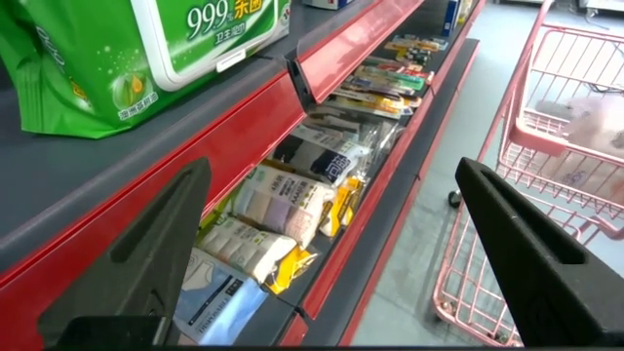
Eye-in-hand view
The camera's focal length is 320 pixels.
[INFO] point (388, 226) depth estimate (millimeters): 1076
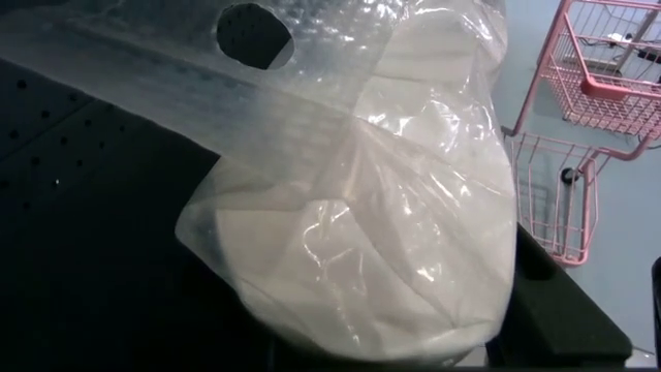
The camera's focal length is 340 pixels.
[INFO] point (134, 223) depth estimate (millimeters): 277
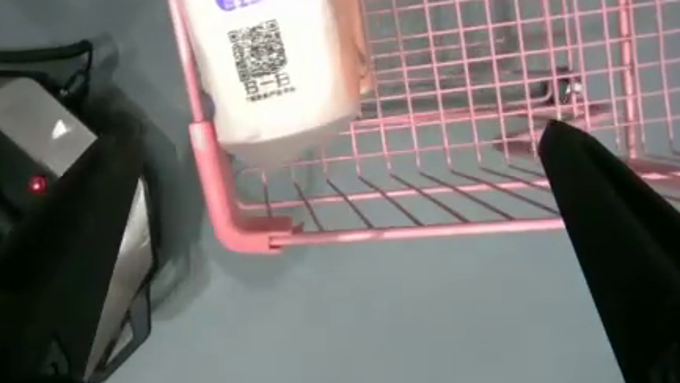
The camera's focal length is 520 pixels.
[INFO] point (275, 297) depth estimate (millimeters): 1042
